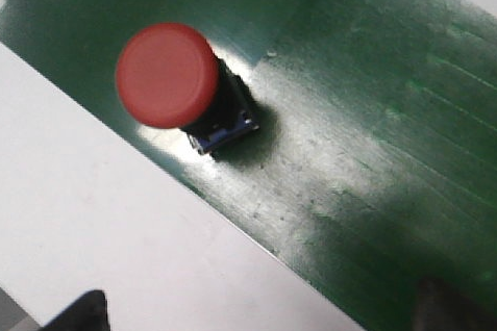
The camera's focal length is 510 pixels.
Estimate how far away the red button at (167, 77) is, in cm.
15.2
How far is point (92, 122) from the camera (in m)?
0.33
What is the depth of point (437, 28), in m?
0.22
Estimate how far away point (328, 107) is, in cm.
23.2
